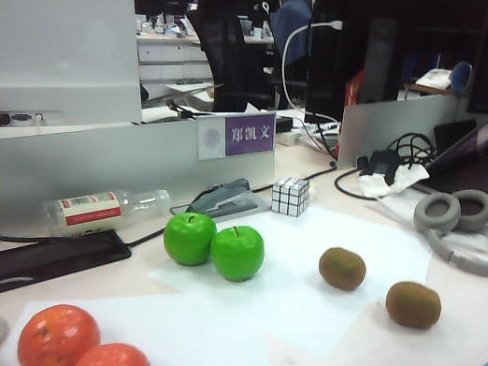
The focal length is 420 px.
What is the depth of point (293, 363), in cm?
49.5
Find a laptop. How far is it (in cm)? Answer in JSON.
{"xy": [461, 168], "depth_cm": 112.7}
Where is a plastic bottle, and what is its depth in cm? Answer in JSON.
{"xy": [106, 211], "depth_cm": 70.0}
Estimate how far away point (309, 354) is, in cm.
51.1
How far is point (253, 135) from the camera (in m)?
0.891
